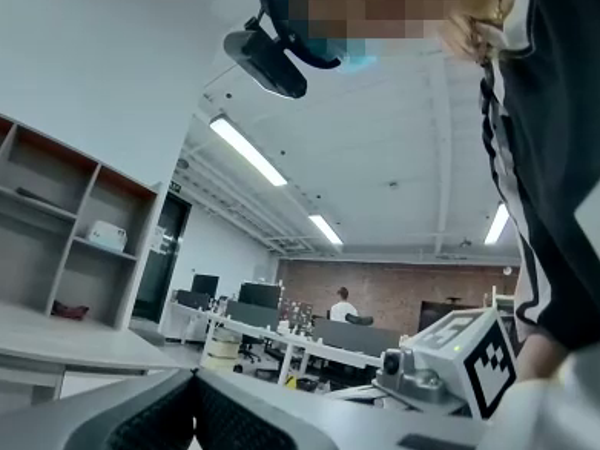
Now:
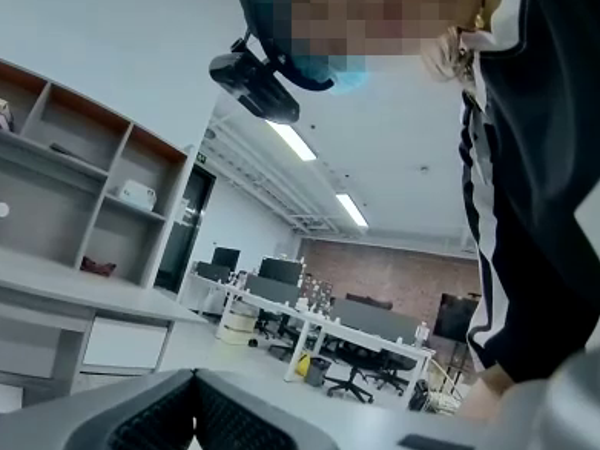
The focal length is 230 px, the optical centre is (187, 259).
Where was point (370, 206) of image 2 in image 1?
[343, 224]
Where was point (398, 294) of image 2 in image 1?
[377, 306]
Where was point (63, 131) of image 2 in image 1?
[31, 172]
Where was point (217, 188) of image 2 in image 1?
[193, 215]
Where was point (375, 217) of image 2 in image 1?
[349, 234]
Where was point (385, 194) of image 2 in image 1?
[357, 211]
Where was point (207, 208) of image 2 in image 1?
[185, 235]
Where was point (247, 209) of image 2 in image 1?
[224, 235]
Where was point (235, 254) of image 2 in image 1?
[214, 280]
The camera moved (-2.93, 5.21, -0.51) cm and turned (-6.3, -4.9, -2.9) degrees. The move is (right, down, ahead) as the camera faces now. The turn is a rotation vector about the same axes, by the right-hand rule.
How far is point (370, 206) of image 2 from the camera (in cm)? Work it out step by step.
Match in image 1: (343, 224)
Lens distortion: too large to triangulate
Estimated depth ≈ 345.1 cm
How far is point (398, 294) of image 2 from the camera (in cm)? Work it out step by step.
Match in image 1: (377, 306)
Lens distortion: too large to triangulate
Estimated depth ≈ 350.8 cm
